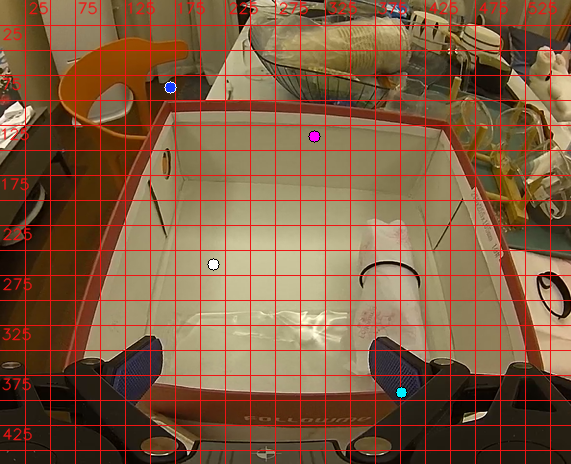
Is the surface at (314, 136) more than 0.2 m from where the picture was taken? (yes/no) yes
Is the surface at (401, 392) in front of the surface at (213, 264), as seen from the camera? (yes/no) yes
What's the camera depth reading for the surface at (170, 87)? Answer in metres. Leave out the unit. 1.935
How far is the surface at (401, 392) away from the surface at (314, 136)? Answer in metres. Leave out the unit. 0.291
